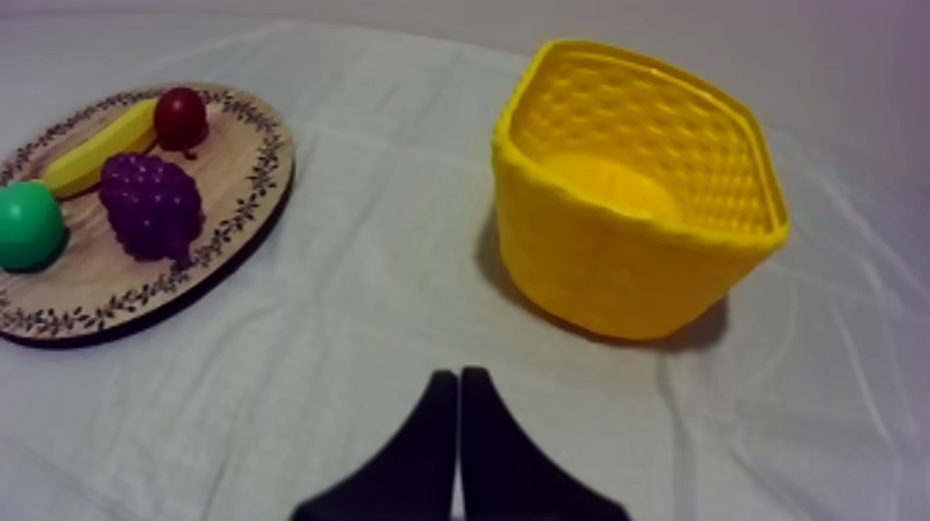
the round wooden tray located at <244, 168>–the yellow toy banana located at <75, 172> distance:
6 inches
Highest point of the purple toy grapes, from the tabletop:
2 inches
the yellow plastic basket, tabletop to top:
4 inches
